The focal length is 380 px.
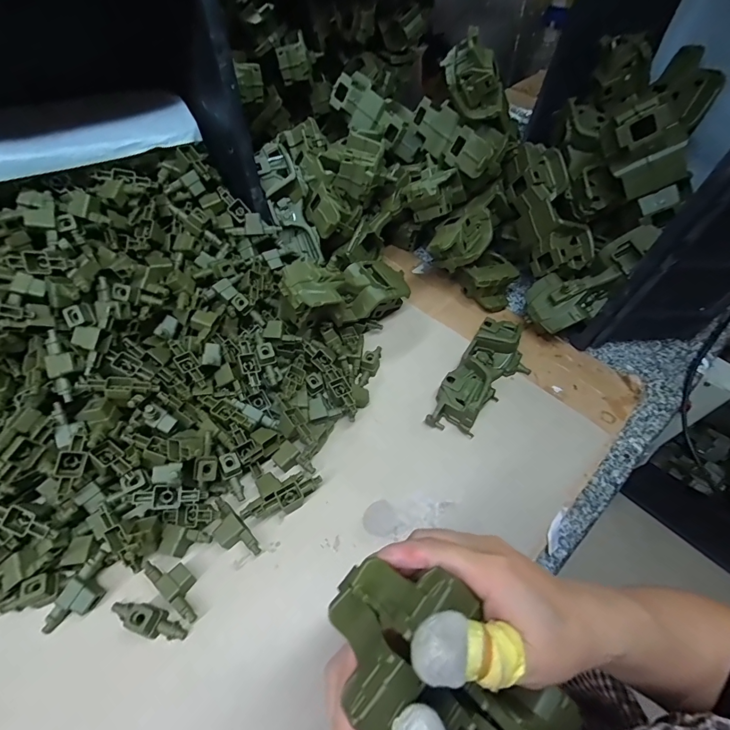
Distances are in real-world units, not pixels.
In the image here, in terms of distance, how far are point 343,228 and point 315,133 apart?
0.21 meters

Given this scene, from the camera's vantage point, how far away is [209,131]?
466 mm

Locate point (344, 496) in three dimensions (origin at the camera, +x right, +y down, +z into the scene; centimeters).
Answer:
(-2.1, 13.5, 38.8)

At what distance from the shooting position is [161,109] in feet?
1.45

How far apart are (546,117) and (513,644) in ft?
2.21

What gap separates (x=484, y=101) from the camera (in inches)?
19.97

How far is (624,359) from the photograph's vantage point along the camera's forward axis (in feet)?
1.71

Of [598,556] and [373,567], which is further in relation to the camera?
[598,556]

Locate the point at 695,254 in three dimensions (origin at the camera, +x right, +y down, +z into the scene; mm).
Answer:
(359, -120, 411)

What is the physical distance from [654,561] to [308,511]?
1.26 meters

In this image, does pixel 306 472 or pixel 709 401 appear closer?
pixel 306 472

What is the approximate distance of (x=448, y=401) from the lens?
43.0 centimetres

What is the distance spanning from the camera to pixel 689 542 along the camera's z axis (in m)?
1.06

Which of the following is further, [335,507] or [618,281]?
[618,281]

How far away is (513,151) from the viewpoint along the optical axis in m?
0.53

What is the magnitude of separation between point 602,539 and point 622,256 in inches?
42.44

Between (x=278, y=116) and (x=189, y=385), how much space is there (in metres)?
0.54

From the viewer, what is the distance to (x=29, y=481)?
0.37m

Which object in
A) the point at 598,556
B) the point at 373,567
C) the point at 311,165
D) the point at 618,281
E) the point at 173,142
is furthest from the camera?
the point at 598,556

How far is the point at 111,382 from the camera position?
0.37 meters

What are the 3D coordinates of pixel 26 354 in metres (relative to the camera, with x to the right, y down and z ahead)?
(-0.321, -0.010, 0.359)

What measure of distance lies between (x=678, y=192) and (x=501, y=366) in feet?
0.98

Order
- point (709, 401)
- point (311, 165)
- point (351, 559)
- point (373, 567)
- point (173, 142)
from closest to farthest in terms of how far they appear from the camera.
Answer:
point (373, 567) → point (351, 559) → point (173, 142) → point (311, 165) → point (709, 401)
